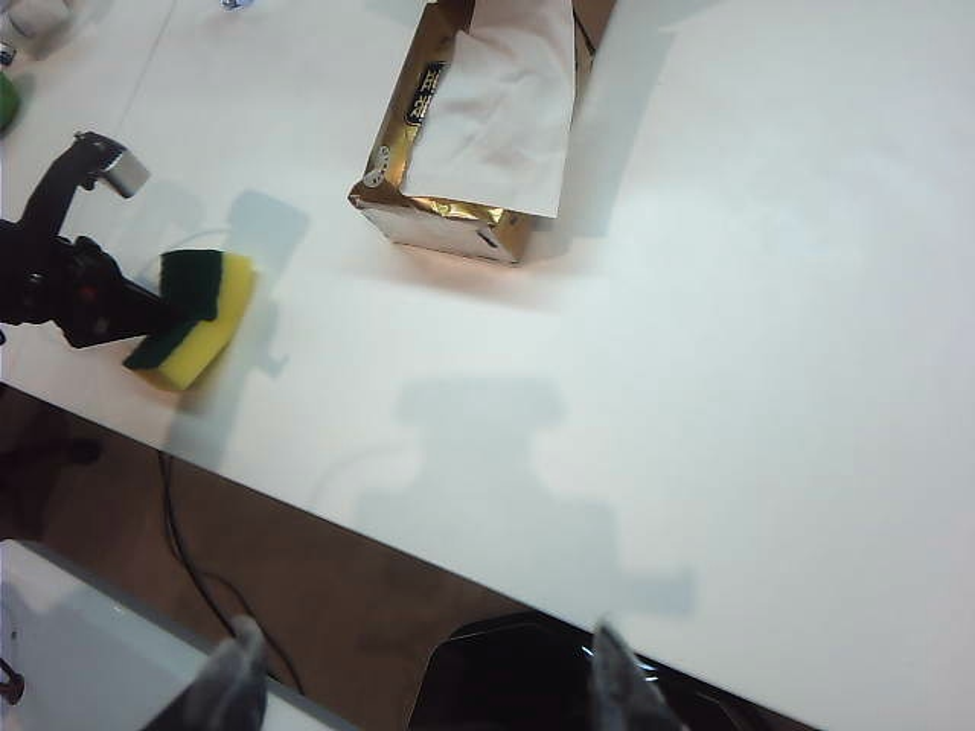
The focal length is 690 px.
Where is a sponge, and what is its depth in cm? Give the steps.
Position in the image: (207, 285)
Edge pixels: (166, 389), (215, 251)
Apparent size = sqrt((215 - 166)**2 + (389 - 251)**2) = 146 px
Physical size ~ 10.2 cm
Distance = focal length * physical size / apparent size = 690 * 10.2 / 146 = 48.2 cm
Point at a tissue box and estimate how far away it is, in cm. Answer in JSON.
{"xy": [454, 227], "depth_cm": 38.2}
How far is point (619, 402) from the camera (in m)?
0.357
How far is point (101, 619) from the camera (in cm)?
49.2
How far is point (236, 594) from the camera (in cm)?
146.0
